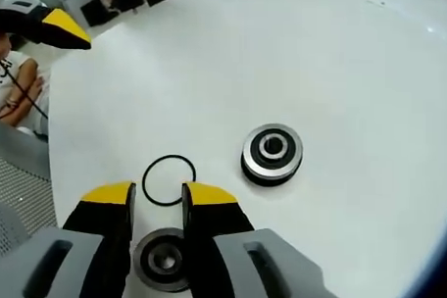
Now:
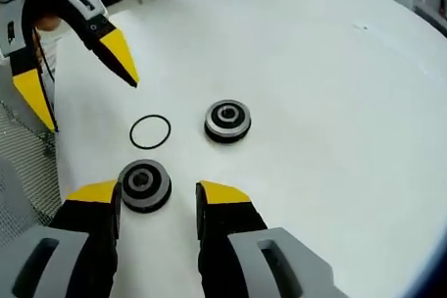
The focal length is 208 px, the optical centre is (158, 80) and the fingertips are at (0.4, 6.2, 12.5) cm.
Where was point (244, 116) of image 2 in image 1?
[294, 146]
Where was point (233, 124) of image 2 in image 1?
[282, 162]
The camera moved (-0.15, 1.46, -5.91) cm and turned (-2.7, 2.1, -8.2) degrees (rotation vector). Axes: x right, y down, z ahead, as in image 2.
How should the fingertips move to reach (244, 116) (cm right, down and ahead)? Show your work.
Match in image 1: (294, 146)
Lens distortion: too large to triangulate
Estimated depth ≈ 17.1 cm
Right of the camera ≈ 7.7 cm
Down from the camera ≈ 3.1 cm
Offset = (right, down, depth) − fingertips = (7.7, 3.1, 17.1) − (0.4, 6.2, 12.5) = (7.3, -3.1, 4.6) cm
If I closed now, would that point be between the fingertips? no
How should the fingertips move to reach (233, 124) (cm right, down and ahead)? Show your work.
Match in image 1: (282, 162)
Lens distortion: too large to triangulate
Estimated depth ≈ 16.8 cm
Right of the camera ≈ 6.5 cm
Down from the camera ≈ 3.7 cm
Offset = (right, down, depth) − fingertips = (6.5, 3.7, 16.8) − (0.4, 6.2, 12.5) = (6.1, -2.5, 4.3) cm
If I closed now, would that point be between the fingertips? no
